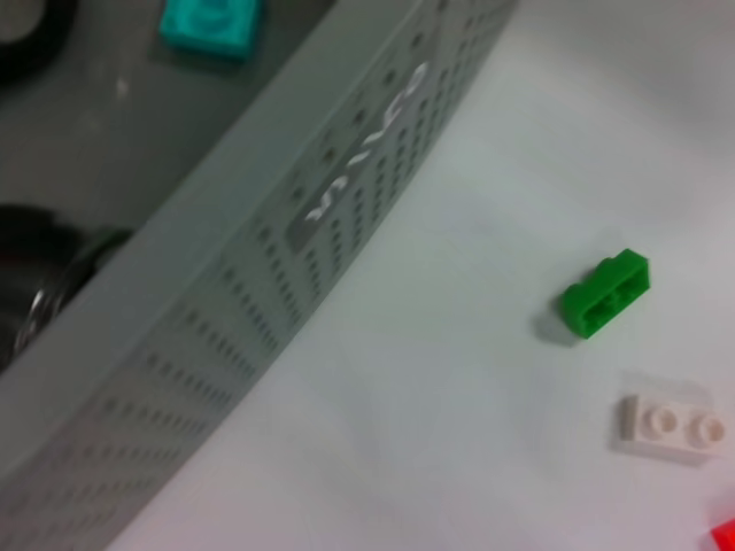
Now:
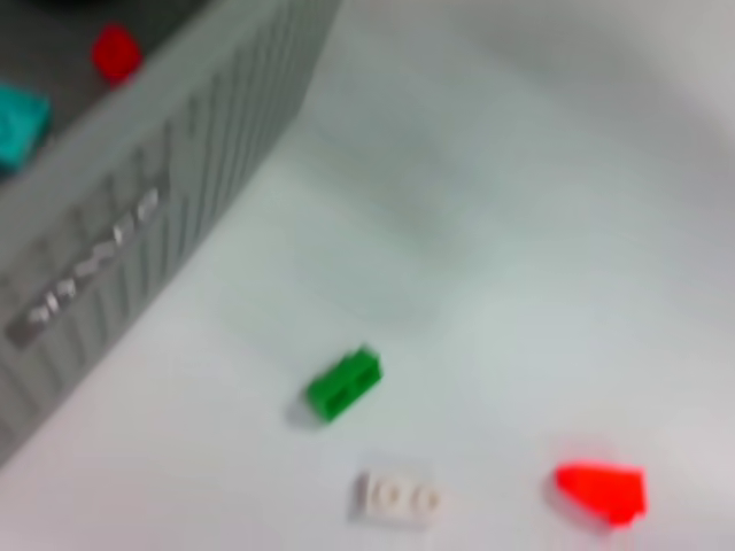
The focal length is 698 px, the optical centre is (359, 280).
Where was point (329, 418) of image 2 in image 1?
[585, 333]
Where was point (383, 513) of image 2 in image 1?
[655, 442]
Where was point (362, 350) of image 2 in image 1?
[625, 256]
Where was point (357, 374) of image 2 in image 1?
[620, 283]
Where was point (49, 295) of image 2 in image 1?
[325, 194]
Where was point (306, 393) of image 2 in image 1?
[556, 304]
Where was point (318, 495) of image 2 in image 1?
[576, 417]
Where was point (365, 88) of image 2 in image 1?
out of view
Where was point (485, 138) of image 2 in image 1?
out of view
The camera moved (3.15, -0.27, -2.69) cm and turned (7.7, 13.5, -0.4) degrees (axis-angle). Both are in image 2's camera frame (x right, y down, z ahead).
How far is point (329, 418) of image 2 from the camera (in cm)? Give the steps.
In image 1: (585, 333)
Lens distortion: small
Without the rotation = (585, 333) rotated by (-7.7, -13.5, 0.4) degrees = (415, 426)
Parallax in x = 415 - 329 = 86 px
Pixels from centre = 415 - 359 = 56 px
Depth = (focal length · move right - pixels from centre · move ahead) / parallax = (698 · 3.15 - 56 · (-2.69)) / 86 = (2198.7 - (-150.64)) / 86 = 2349.34 / 86 = 27.3 cm
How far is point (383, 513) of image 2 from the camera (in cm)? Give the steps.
In image 1: (655, 442)
Lens distortion: small
Without the rotation = (655, 442) rotated by (-7.7, -13.5, 0.4) degrees = (482, 532)
Parallax in x = 482 - 383 = 99 px
Pixels from centre = 482 - 359 = 123 px
Depth = (focal length · move right - pixels from centre · move ahead) / parallax = (698 · 3.15 - 123 · (-2.69)) / 99 = (2198.7 - (-330.87)) / 99 = 2529.57 / 99 = 25.6 cm
